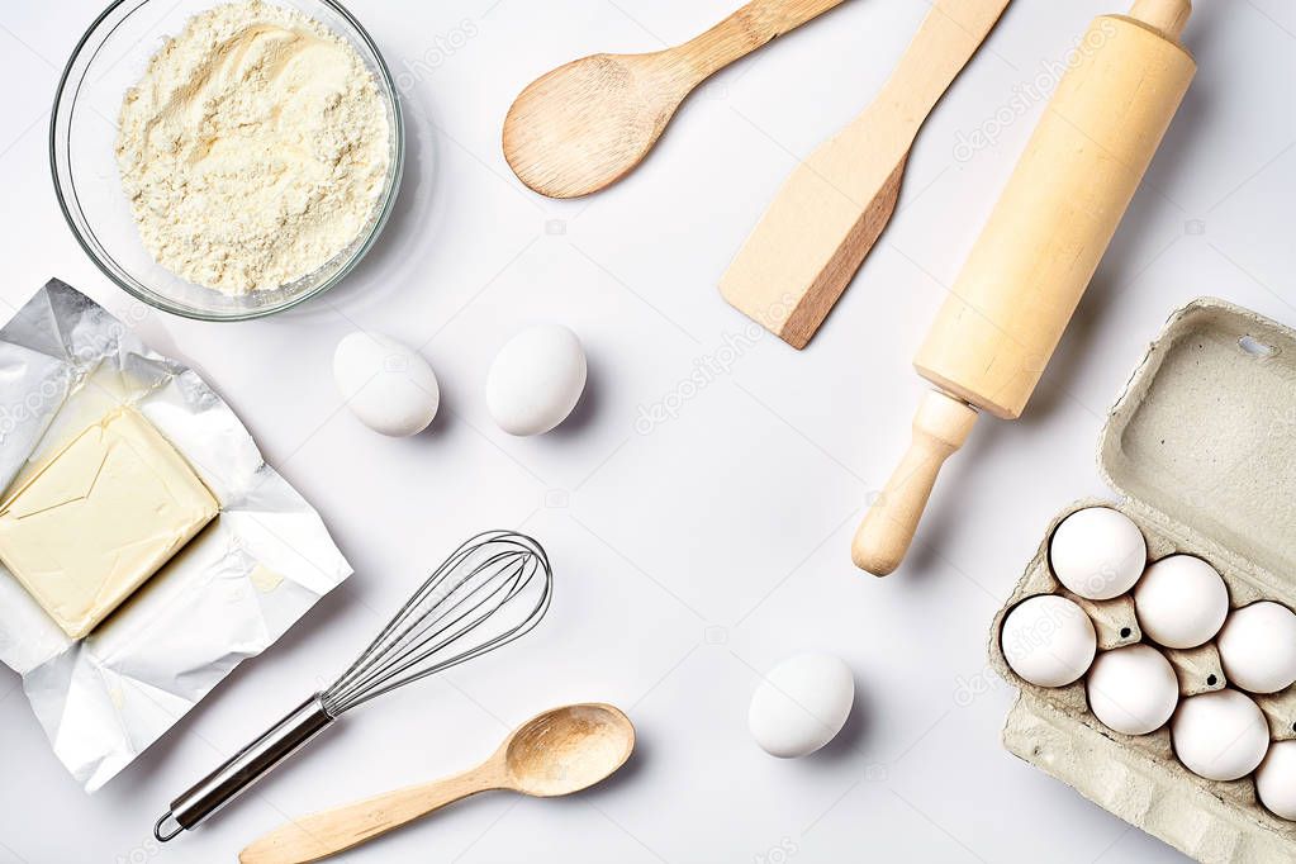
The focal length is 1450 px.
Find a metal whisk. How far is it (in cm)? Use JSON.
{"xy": [398, 655], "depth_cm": 75.9}
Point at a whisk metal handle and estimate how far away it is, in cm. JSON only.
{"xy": [243, 768], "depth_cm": 73.1}
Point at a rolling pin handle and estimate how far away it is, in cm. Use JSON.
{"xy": [911, 483], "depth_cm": 70.6}
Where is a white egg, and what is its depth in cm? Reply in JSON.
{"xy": [536, 380], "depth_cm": 71.0}
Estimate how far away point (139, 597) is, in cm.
74.3
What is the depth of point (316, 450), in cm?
75.9
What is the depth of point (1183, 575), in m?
0.679
